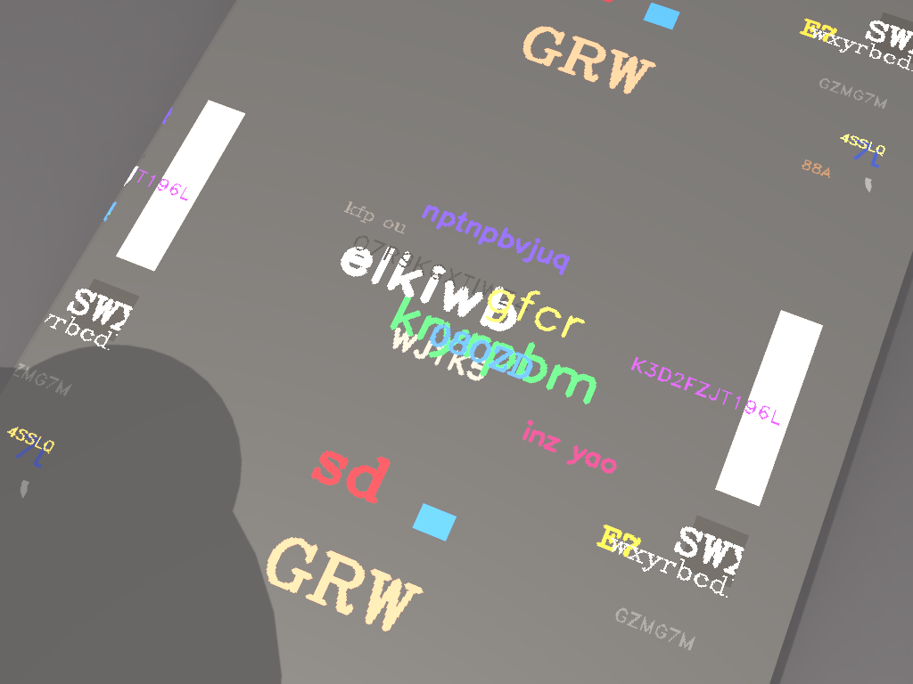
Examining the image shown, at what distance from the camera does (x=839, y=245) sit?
11.44 inches

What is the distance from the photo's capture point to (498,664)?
255 mm

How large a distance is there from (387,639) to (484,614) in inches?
0.66

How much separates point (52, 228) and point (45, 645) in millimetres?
88

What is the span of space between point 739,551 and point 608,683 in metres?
0.03

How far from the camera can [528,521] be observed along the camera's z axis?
26.6cm

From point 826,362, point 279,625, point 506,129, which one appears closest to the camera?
point 279,625

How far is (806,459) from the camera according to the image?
0.27 metres

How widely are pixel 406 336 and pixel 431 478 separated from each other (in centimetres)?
2.8

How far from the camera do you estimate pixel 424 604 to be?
259 mm

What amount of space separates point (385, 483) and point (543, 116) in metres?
0.08

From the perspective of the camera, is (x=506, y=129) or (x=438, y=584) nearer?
(x=438, y=584)

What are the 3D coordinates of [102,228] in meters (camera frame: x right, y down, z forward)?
(-0.067, -0.022, 0.290)

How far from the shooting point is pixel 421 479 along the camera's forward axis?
26.9 centimetres

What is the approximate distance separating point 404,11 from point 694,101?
0.203ft

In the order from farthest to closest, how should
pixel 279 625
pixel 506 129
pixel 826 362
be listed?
pixel 506 129 > pixel 826 362 > pixel 279 625

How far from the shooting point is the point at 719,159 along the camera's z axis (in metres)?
0.30

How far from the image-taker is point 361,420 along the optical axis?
0.897 feet

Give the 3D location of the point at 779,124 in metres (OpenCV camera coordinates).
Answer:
(0.064, -0.043, 0.302)

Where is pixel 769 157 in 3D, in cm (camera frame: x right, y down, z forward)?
(6.1, -3.6, 29.9)

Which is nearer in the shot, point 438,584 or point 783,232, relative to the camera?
point 438,584

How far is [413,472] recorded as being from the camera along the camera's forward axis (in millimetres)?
269
